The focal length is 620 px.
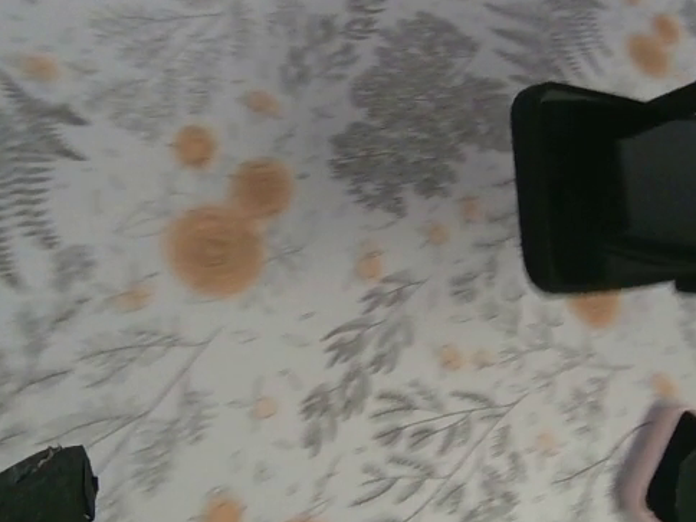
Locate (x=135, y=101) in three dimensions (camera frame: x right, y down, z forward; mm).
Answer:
(-105, -79, 312)

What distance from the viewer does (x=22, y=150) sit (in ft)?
0.937

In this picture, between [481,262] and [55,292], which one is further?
[481,262]

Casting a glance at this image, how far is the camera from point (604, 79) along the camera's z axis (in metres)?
0.433

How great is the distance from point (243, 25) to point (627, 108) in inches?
8.35

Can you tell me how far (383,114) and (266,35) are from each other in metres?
0.079

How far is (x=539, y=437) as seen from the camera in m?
0.323

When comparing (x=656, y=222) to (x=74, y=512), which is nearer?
(x=74, y=512)

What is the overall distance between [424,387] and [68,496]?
237 mm

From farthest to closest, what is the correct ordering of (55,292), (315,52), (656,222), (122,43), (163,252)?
(315,52)
(122,43)
(163,252)
(55,292)
(656,222)

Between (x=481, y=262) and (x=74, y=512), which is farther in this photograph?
(x=481, y=262)

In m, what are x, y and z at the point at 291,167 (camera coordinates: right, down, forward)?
(-0.030, -0.049, 0.328)

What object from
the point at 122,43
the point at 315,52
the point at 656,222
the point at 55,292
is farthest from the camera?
the point at 315,52

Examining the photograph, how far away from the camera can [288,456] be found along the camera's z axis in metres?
0.279

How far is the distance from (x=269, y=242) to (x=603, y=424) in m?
0.207

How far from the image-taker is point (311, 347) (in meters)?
0.300

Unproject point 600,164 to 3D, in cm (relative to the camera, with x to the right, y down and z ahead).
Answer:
(9.4, -3.6, 22.8)

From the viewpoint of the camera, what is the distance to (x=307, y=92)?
1.138 ft

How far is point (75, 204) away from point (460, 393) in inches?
8.11

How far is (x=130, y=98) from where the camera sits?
31.1 centimetres

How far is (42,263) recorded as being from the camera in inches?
10.73

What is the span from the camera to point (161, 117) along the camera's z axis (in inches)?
12.34

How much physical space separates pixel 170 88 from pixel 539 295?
230 millimetres
